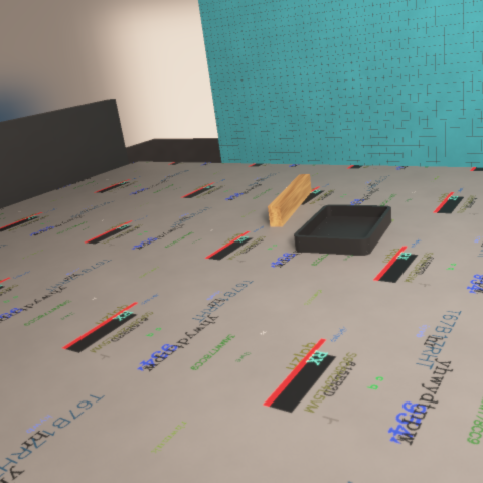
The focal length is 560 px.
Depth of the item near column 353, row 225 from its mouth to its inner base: 0.013 m
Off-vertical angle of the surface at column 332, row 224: 90°
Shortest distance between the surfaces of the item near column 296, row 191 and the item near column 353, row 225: 0.041 m
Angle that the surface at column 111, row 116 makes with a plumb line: 0°
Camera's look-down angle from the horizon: 20°
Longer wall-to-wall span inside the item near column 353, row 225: 0.096 m
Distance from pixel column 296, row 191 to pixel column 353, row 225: 0.115 m
